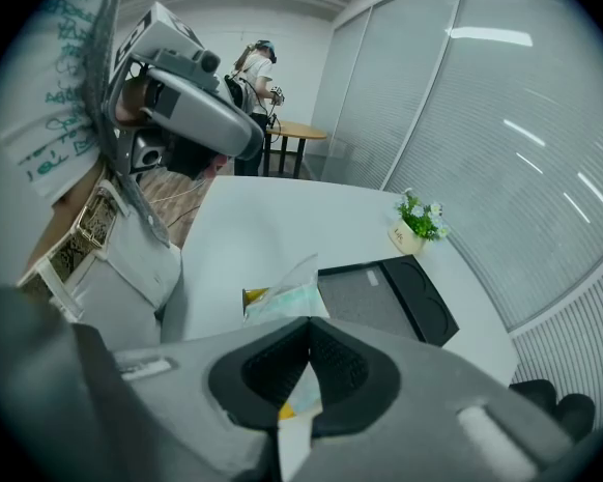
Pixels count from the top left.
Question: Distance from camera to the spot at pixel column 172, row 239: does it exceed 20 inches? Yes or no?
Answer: yes

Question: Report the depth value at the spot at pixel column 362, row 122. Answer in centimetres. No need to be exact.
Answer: 114 centimetres

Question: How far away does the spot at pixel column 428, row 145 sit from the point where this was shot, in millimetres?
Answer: 634 millimetres

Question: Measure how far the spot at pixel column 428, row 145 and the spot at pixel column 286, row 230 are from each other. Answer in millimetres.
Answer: 922 millimetres

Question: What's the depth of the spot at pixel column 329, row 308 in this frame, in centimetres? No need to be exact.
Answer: 23 centimetres

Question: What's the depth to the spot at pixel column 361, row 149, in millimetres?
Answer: 1207 millimetres

